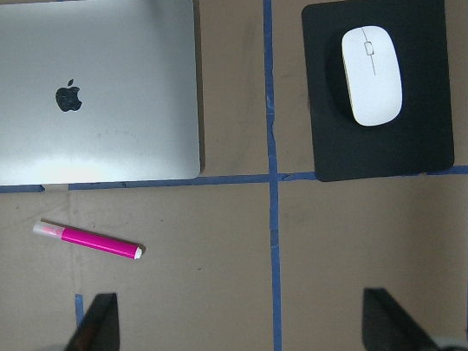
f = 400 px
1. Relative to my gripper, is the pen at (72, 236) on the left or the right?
left
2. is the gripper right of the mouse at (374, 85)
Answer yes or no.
No
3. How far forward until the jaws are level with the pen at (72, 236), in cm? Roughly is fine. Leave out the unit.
32
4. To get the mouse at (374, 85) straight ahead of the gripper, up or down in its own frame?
up
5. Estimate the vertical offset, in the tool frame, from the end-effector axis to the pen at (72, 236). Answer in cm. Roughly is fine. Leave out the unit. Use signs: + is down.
8
